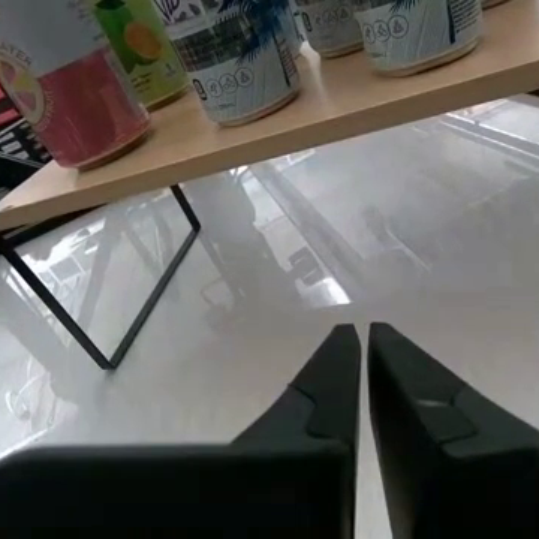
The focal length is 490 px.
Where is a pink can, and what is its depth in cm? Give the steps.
Pixel: (38, 38)
Edge pixels: (9, 94), (100, 29)
Size in the image = sqrt((100 - 9)**2 + (94 - 29)**2) = 112 px
True size ~ 6.2 cm
Distance from the camera = focal length * true size / size in the image = 490 * 6.2 / 112 = 27.1 cm
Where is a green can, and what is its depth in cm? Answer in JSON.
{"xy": [154, 77], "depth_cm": 35.8}
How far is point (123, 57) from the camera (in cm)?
34.4
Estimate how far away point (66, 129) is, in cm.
27.6
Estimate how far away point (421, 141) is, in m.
0.513
